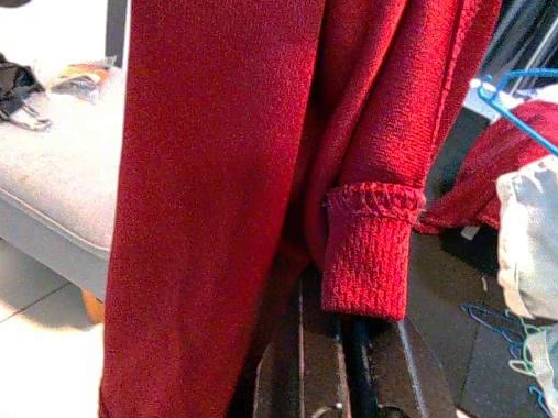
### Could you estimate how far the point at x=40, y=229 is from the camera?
79.2 cm

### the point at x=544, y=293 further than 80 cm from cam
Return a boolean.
False

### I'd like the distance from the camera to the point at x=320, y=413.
6.1 cm

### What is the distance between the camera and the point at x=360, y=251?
7.2 cm

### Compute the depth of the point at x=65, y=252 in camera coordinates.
79.7 cm

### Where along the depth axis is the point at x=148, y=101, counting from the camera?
9.8 cm

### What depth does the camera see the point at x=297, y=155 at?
9.4 cm

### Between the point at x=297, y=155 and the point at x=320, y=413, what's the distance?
5.2 cm

